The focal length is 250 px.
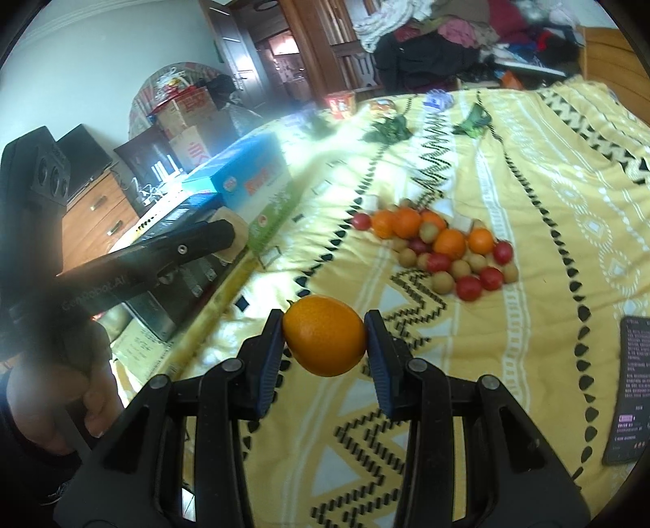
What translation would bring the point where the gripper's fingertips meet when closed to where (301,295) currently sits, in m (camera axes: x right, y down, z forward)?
(-0.024, 0.007, 0.158)

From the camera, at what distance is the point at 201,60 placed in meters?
1.74

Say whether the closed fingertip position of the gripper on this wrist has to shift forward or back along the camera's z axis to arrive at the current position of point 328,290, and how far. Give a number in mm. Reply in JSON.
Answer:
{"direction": "forward", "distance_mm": 146}

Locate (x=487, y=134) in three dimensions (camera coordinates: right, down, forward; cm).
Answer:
(43.1, -32.1, 48.1)

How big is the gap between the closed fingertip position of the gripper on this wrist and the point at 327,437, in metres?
0.10

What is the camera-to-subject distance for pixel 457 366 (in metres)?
0.18

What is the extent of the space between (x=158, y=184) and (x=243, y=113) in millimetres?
955

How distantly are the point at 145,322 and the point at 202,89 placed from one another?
2.04 m

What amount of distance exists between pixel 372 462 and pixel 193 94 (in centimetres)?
215.7

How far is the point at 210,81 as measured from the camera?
1586 mm

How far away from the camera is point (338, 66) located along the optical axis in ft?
5.13

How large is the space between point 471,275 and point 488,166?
0.29 m

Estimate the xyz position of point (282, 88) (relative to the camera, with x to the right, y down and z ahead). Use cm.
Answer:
(-49.8, -219.2, 264.7)

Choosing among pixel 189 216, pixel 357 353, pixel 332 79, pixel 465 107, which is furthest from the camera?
pixel 332 79

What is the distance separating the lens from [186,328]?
0.26m

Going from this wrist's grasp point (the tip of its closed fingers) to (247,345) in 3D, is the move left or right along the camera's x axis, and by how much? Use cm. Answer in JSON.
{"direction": "left", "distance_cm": 3.0}

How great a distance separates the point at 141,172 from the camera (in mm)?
1414

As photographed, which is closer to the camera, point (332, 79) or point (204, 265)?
point (204, 265)

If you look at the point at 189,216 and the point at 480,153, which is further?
the point at 480,153

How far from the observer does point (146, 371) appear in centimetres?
21.5

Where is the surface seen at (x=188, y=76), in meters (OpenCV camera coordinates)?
(-1.083, -1.492, 1.415)

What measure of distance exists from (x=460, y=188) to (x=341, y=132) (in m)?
0.54

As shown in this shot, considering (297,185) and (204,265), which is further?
(297,185)

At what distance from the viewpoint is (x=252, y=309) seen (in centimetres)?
30.3

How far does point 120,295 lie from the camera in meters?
0.07

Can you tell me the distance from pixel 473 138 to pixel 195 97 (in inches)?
74.39

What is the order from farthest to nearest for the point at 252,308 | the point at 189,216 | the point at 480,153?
1. the point at 480,153
2. the point at 252,308
3. the point at 189,216
